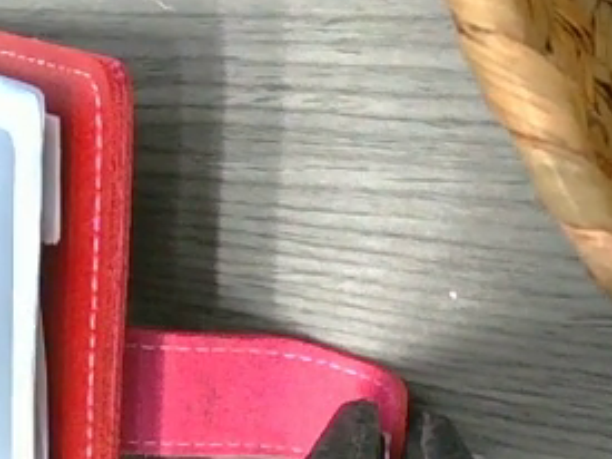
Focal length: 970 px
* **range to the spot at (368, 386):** 0.15 metres
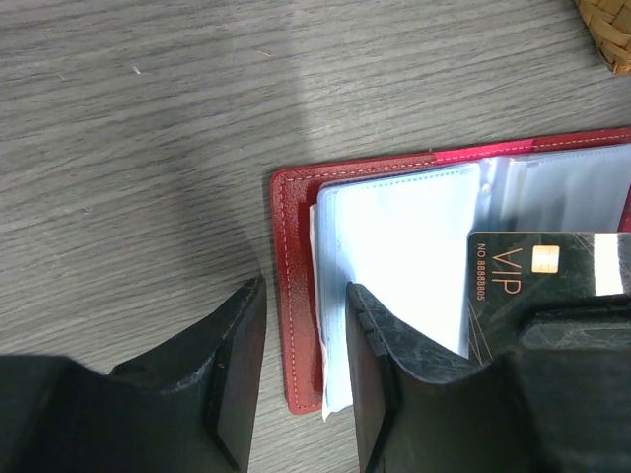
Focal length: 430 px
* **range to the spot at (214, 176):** 0.13 metres
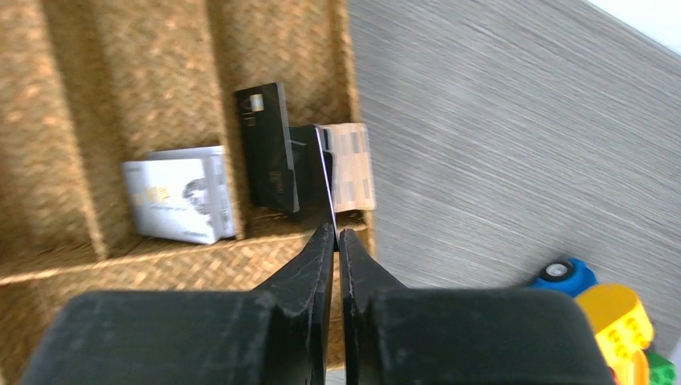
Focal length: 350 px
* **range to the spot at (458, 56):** 0.28 metres
